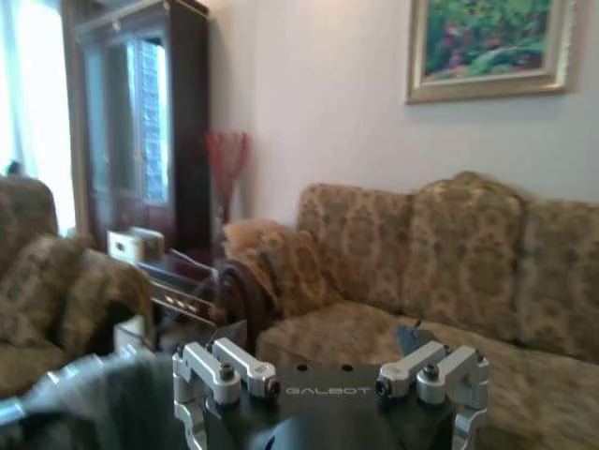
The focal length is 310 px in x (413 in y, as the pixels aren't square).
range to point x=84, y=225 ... 3.51 m
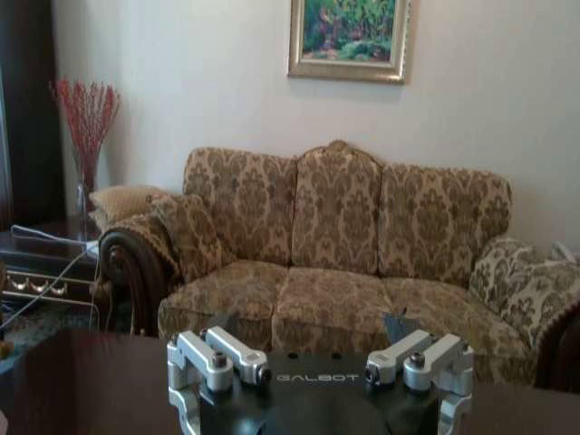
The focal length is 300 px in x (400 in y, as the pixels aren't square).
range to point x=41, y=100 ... 2.18 m
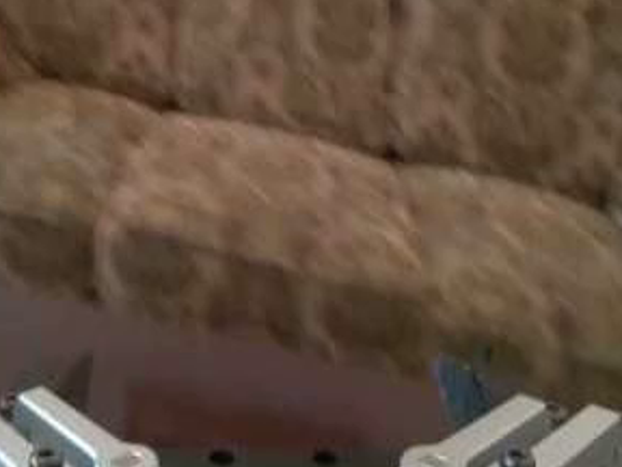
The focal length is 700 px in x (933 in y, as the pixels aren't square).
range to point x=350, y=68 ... 1.73 m
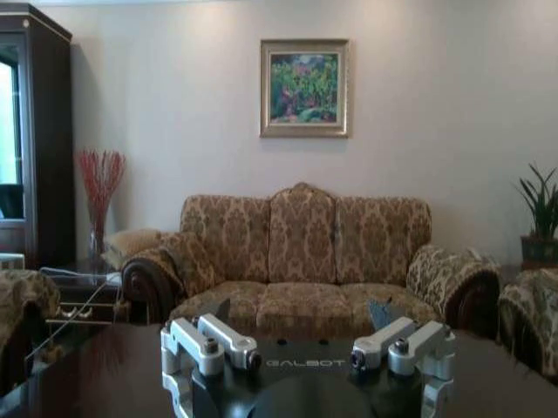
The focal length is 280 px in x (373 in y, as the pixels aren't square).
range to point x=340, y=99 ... 2.58 m
